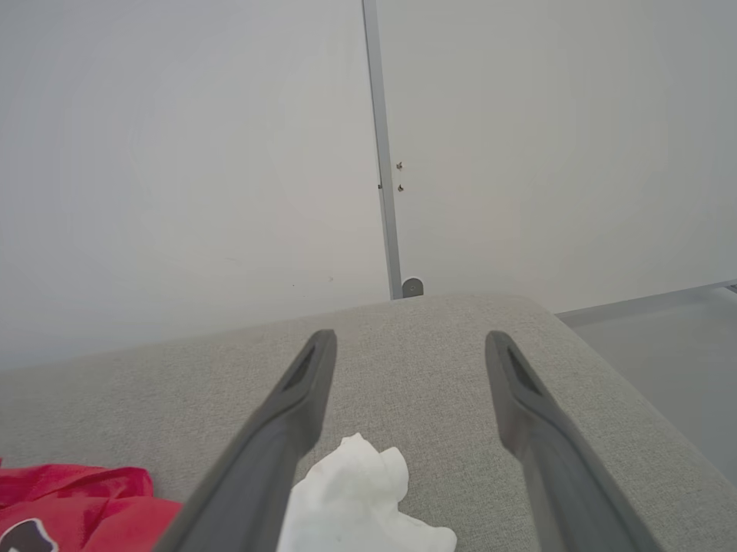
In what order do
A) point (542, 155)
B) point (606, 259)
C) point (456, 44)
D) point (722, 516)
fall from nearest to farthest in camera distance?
point (722, 516)
point (456, 44)
point (542, 155)
point (606, 259)

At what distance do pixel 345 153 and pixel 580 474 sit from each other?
22.38 inches

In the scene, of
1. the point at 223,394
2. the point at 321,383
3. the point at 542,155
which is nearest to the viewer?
the point at 321,383

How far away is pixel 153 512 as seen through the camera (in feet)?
0.695

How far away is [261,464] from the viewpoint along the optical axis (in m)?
0.067

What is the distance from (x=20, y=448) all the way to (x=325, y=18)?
558 mm

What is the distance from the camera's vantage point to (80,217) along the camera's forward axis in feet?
1.853

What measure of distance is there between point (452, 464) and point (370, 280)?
446 mm

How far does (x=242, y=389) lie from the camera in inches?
13.60

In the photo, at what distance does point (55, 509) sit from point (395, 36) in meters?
0.619

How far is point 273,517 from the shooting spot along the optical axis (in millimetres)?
65

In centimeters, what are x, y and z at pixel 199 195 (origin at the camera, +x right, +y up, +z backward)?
(-24.0, 11.5, -57.8)

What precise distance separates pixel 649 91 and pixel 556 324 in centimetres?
53.4

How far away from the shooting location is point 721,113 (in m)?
0.678

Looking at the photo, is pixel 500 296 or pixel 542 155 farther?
pixel 542 155

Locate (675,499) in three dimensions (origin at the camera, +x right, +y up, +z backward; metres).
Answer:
(0.204, -0.148, -0.215)

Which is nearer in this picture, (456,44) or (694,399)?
(456,44)

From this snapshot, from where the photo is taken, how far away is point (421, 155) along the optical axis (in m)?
0.646

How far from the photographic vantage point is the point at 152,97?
0.519m

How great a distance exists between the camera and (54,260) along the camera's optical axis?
0.584m

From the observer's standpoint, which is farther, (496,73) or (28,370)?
(496,73)

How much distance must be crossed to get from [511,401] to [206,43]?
57.6 cm

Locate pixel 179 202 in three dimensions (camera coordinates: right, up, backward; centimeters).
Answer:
(-26.9, 10.5, -57.6)
